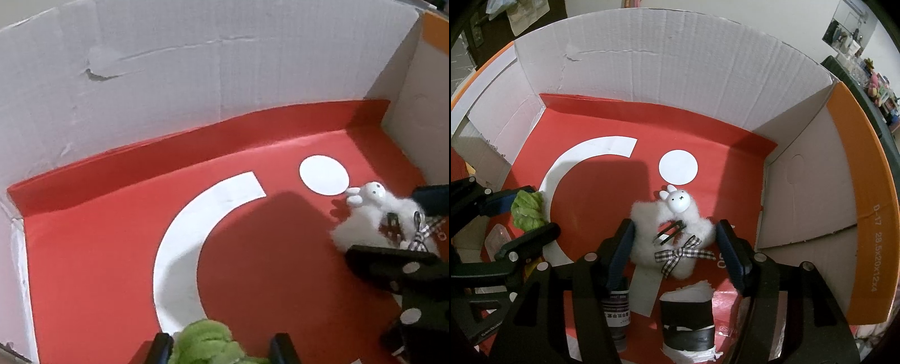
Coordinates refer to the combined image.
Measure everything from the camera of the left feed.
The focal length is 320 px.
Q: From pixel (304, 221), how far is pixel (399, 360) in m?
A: 0.088 m
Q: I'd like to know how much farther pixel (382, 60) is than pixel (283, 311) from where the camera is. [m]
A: 0.057 m
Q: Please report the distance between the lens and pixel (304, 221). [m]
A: 0.168 m
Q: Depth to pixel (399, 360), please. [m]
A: 0.108 m
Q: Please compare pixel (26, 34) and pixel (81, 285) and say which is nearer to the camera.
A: Pixel (26, 34)
